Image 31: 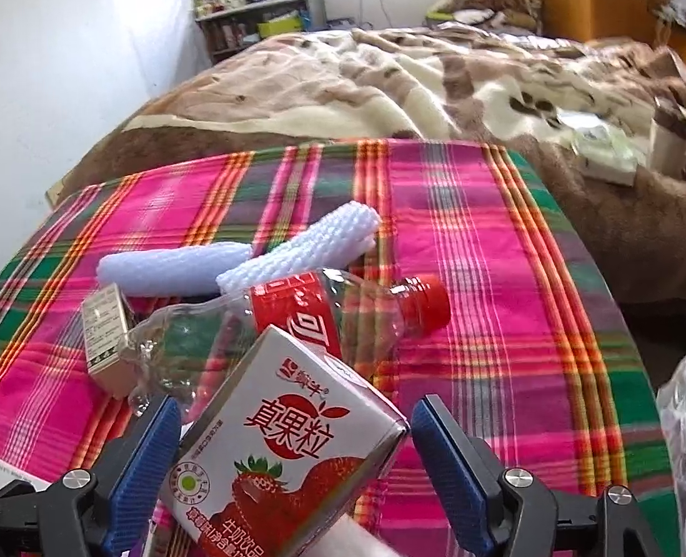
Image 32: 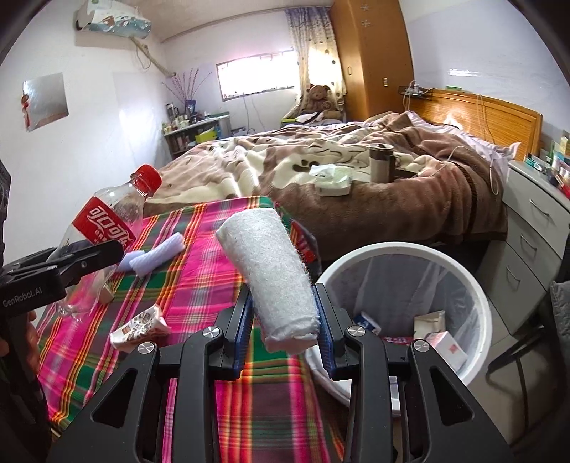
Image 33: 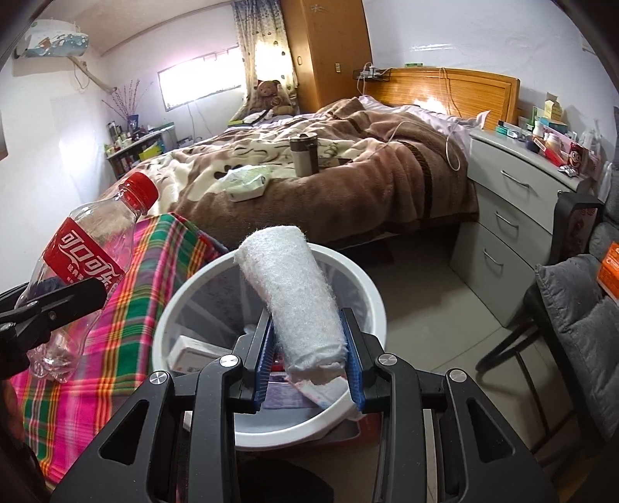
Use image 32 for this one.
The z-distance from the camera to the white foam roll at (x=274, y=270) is 108 mm.
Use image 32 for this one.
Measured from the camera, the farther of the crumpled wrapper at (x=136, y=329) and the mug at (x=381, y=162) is the mug.
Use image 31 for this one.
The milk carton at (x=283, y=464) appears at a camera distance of 97 mm.
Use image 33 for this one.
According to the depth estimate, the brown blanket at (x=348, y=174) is 609 mm from the camera.
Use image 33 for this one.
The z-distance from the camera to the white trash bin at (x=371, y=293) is 223 mm.
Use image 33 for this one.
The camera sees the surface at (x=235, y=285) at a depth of 318 mm.
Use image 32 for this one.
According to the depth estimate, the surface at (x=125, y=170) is 1514 mm from the camera.
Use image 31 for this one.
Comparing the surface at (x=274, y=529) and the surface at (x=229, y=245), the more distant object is the surface at (x=229, y=245).
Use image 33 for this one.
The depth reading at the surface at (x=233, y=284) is 317 mm.
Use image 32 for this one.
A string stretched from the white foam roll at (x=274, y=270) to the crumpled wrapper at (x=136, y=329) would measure 227 mm.
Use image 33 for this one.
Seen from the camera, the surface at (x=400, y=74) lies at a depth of 1159 mm.
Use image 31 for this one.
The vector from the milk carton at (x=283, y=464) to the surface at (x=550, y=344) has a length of 169 mm.
